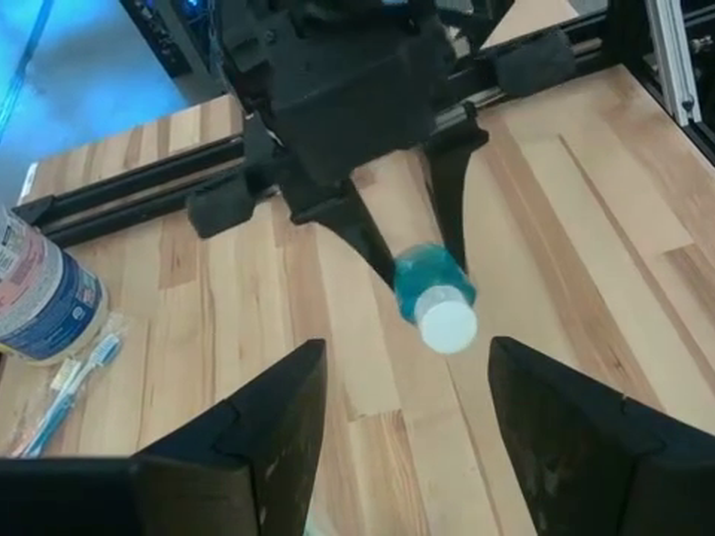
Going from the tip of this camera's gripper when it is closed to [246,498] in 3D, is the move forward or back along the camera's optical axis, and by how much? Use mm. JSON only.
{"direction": "back", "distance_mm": 54}

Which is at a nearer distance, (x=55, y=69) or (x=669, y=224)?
(x=669, y=224)

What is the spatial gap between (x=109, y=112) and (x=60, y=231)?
211.8cm

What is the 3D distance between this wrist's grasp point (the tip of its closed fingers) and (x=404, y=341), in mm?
299

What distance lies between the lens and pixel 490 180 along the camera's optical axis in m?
0.472

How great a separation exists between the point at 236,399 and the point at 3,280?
423 mm

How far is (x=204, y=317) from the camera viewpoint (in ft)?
1.551

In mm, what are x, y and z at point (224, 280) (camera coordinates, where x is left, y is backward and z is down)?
(135, -492, 13)

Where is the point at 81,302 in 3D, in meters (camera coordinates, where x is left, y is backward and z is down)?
(0.266, -0.469, 0.034)

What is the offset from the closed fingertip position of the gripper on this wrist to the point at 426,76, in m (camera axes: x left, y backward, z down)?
(-0.009, -0.045, -0.081)

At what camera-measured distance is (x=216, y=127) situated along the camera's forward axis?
0.627 meters

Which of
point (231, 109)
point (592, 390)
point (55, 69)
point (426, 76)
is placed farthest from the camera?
point (55, 69)

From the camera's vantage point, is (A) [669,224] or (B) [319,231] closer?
(A) [669,224]

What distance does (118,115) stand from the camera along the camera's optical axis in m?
2.335

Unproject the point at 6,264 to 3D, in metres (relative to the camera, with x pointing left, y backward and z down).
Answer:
(0.287, -0.399, -0.003)

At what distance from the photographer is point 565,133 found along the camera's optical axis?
480 millimetres

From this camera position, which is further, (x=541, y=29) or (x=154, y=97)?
(x=154, y=97)

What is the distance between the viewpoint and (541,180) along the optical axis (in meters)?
0.457

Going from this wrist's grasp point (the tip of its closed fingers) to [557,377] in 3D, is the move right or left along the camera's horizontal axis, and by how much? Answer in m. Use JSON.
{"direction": "right", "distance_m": 0.022}

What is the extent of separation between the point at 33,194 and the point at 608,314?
705 millimetres

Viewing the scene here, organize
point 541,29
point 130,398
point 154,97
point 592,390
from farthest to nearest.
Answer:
1. point 154,97
2. point 541,29
3. point 130,398
4. point 592,390

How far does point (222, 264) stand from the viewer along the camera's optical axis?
1.655 feet

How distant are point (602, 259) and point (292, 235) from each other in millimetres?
292

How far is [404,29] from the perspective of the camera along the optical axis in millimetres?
157

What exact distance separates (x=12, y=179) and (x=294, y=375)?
2.765 m

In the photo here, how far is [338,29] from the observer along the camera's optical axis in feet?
0.568

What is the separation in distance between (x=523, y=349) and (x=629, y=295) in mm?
330
